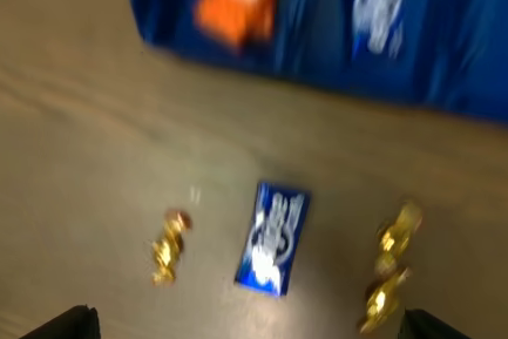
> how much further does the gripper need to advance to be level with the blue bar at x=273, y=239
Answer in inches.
That'd be 5.6 in.
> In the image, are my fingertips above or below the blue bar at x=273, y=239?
In the image, the fingertips are below the blue bar at x=273, y=239.
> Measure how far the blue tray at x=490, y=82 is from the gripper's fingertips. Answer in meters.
I estimate 0.267 m.
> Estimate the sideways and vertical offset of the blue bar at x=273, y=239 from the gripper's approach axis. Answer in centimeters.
The sideways and vertical offset from the gripper's axis to the blue bar at x=273, y=239 is 1.1 cm right and 8.0 cm down.
